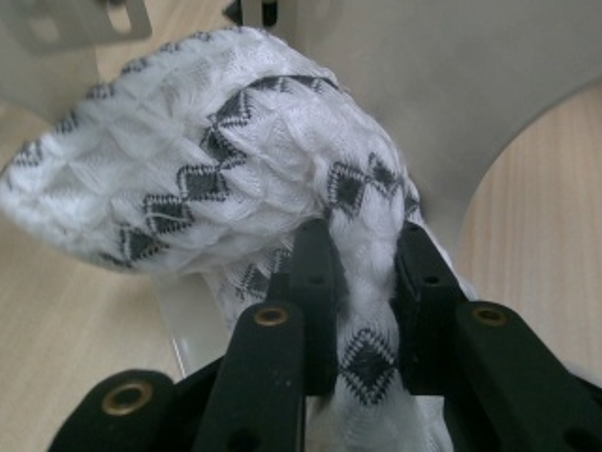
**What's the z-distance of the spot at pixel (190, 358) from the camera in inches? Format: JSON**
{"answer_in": 4.9}

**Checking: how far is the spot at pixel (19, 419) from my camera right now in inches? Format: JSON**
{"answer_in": 4.6}

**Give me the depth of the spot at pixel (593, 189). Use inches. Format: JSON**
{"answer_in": 6.9}

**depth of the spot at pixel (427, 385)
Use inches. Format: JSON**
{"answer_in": 3.1}

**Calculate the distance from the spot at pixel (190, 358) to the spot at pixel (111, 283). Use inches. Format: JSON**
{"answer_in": 1.6}

